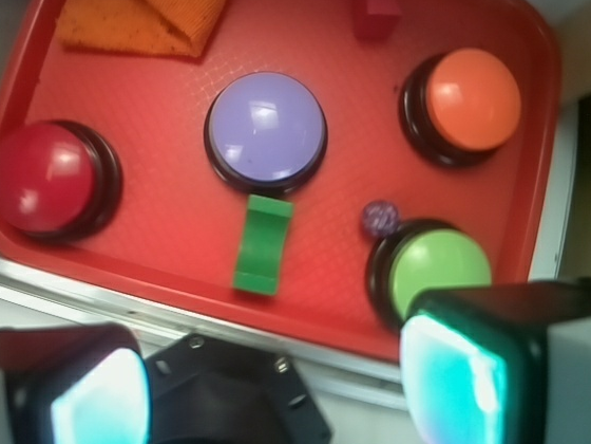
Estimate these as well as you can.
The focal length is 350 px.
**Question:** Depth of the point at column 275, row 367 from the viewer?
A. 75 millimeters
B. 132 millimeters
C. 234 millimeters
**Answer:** C

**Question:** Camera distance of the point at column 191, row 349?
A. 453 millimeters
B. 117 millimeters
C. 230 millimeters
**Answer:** C

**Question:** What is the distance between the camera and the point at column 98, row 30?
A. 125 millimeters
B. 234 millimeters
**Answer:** B

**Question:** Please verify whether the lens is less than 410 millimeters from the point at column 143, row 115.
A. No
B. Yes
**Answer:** B

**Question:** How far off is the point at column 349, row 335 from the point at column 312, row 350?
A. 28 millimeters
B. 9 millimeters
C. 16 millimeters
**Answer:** A

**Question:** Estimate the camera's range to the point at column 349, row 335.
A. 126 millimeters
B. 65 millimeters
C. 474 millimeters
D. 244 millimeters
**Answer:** D

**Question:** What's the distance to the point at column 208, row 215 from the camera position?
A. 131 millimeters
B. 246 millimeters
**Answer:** B

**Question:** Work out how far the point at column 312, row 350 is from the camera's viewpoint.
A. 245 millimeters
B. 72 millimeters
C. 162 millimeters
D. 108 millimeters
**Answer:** A

